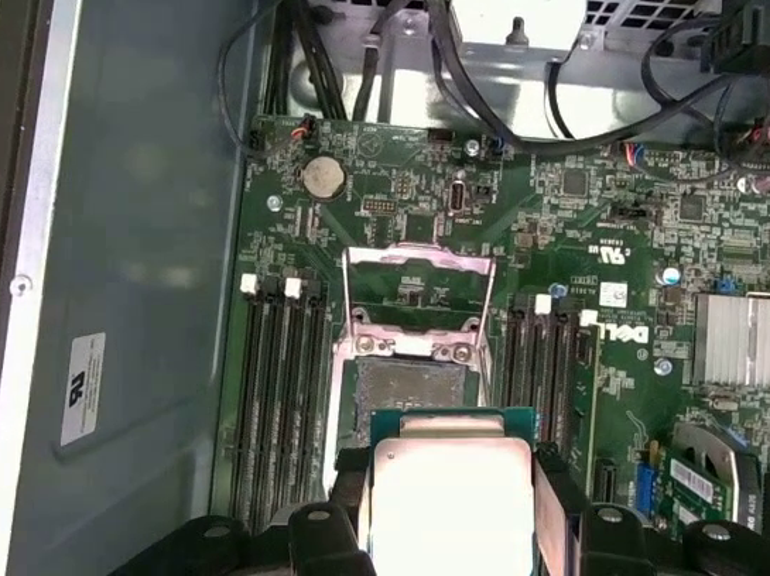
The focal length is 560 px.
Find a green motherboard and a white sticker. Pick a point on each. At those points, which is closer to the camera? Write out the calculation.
Green motherboard: at (396, 181), depth ≈ 27.7 cm
White sticker: at (85, 386), depth ≈ 16.2 cm
Comparison: 16.2 < 27.7
Closer: white sticker
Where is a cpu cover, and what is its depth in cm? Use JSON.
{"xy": [416, 260], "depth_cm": 27.4}
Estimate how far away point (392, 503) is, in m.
0.143
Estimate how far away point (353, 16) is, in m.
0.299
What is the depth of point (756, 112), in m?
0.284
